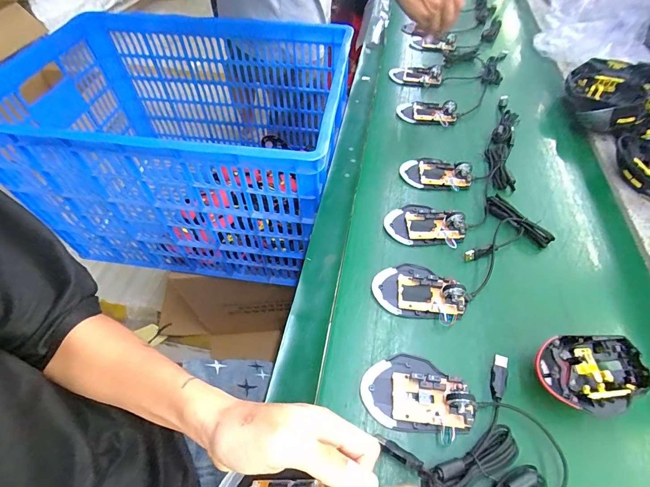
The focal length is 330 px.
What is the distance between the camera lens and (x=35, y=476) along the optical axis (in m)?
0.235

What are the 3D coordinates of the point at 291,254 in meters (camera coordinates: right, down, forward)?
(-0.071, 0.023, 0.704)

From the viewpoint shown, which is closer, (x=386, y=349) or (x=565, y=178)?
(x=386, y=349)

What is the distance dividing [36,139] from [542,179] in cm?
81.8

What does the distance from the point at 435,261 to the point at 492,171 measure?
0.657 feet

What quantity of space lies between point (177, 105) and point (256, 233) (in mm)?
554

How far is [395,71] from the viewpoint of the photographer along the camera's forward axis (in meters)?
0.714

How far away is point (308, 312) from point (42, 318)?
0.254 metres

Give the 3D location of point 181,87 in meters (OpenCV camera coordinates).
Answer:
(-0.393, -0.426, 0.905)

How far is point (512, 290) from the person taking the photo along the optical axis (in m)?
0.412

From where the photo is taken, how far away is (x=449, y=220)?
0.458 m

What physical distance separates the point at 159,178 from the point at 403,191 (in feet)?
1.362

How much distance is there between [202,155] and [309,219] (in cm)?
20.4

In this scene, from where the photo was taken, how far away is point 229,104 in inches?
36.43

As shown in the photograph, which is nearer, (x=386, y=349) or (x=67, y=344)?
(x=67, y=344)

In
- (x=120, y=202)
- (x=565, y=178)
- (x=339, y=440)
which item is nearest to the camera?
(x=339, y=440)

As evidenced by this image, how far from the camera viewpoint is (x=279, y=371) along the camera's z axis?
348mm

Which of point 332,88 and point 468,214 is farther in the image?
point 332,88

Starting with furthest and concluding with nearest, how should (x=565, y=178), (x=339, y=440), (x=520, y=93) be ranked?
(x=520, y=93), (x=565, y=178), (x=339, y=440)

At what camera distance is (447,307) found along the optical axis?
395 millimetres

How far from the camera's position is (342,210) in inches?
19.94

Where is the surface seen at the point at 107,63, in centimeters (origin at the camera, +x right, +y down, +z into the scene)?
(-56.1, -46.4, 85.1)

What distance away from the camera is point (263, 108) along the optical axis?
3.029ft
